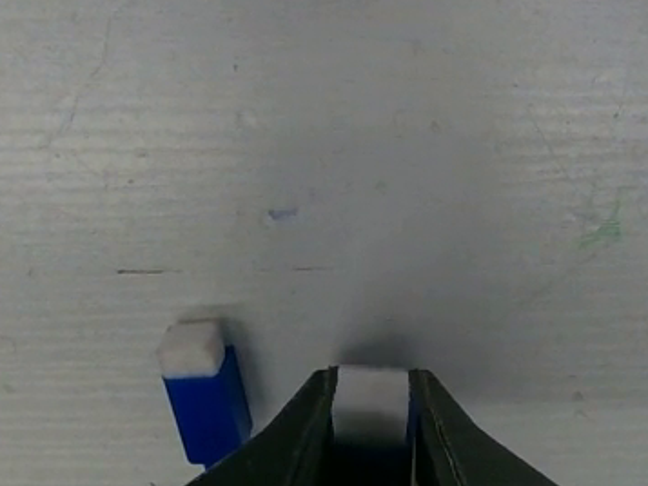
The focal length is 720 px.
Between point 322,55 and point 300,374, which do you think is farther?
point 300,374

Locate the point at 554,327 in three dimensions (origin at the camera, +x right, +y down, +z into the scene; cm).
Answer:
(4.8, 1.7, 14.4)

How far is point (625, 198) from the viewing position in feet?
0.43

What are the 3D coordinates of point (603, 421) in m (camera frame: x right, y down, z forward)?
(0.062, 0.040, 0.153)

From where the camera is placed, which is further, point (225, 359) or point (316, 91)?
point (225, 359)

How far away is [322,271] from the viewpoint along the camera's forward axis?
144 mm

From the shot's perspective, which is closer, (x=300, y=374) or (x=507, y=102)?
(x=507, y=102)

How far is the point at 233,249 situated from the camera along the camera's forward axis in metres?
0.14

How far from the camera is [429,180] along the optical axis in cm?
13.3

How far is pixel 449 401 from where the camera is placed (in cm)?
11.8

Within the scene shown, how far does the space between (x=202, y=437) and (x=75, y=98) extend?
73mm

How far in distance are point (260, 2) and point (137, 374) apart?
0.09 meters

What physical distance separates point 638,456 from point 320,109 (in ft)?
0.35

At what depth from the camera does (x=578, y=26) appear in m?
0.12

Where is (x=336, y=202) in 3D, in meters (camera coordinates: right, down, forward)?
(0.003, -0.008, 0.137)

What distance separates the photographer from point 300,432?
104mm

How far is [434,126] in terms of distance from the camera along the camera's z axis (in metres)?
0.13

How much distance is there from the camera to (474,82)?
4.91 inches

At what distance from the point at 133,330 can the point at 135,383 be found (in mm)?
14

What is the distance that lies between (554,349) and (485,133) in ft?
0.16

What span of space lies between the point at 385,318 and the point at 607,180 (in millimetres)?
51
